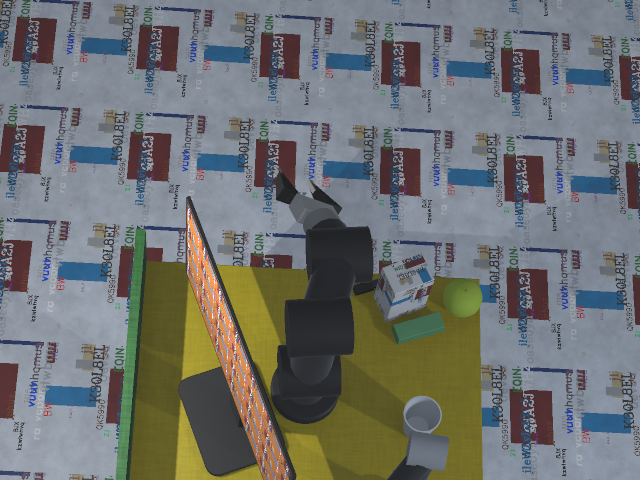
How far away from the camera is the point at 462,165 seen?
449.0 cm

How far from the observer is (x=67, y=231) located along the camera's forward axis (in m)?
4.307

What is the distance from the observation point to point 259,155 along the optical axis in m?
4.451

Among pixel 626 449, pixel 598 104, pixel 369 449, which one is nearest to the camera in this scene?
pixel 369 449

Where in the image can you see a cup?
[421,415]

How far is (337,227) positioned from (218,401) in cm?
47.5

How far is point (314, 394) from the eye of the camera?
3134mm

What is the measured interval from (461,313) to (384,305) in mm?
164

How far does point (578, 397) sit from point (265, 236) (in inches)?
37.68

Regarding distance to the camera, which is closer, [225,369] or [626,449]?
[225,369]

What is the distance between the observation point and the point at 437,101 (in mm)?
4570

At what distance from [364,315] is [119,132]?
1.353m

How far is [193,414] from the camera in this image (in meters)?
3.229

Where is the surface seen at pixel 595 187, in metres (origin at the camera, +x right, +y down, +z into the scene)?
(0.787, -0.150, 4.495)

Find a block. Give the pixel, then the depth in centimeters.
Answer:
(418, 328), 332.7 centimeters

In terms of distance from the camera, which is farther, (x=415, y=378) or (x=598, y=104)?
(x=598, y=104)

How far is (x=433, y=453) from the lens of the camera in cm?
278.6

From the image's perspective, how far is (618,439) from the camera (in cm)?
418.7

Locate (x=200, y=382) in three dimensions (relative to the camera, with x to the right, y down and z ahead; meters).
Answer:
(-0.247, 0.295, 3.259)
